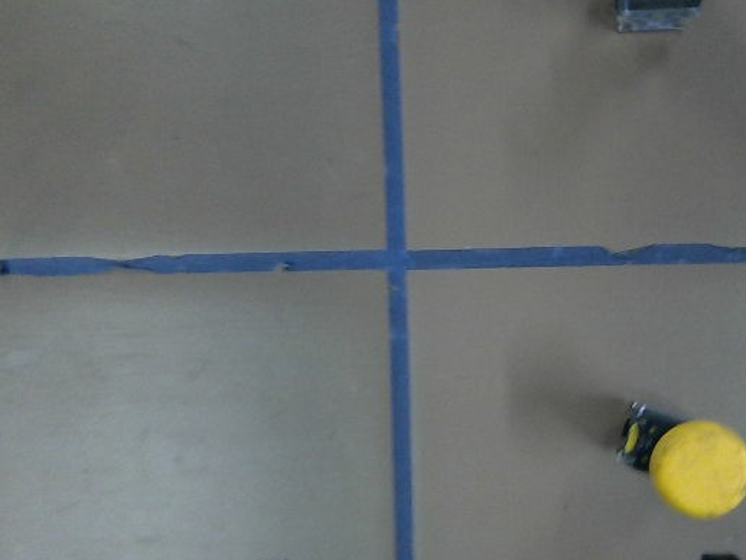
Give me the width of the yellow button @ (700, 462), please. Measure in m. Answer in a sentence.
=> The breadth of the yellow button @ (700, 462) is about 0.039 metres.
